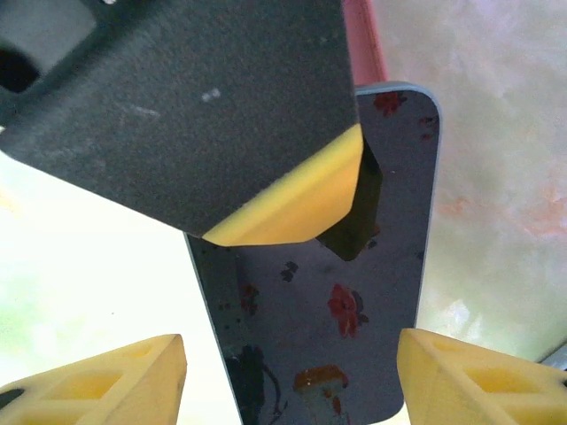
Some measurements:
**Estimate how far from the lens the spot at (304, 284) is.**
101 millimeters

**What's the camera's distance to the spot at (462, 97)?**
174 millimeters

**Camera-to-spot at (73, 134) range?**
38 millimeters

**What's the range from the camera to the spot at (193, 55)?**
36 millimeters

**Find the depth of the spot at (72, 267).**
179 millimeters

